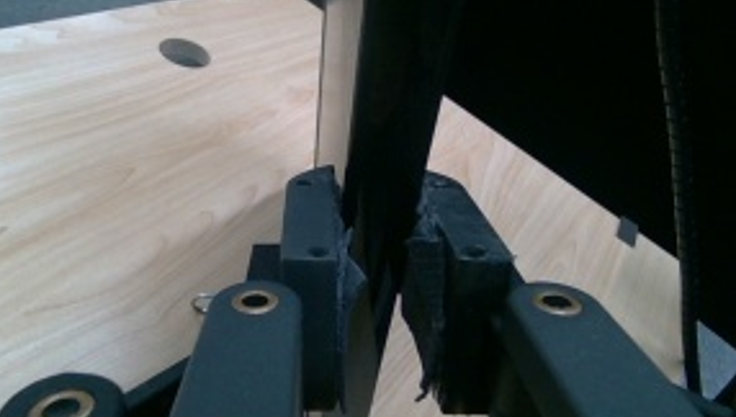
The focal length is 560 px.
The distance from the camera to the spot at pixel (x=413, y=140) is 8.2 centimeters.
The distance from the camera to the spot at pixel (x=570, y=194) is 63.1 centimeters.
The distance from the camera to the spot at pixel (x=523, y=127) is 110.4 centimeters.
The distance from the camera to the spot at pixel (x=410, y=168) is 8.5 centimeters.
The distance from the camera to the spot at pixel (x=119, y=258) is 33.1 centimeters.
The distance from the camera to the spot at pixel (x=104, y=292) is 31.1 centimeters.
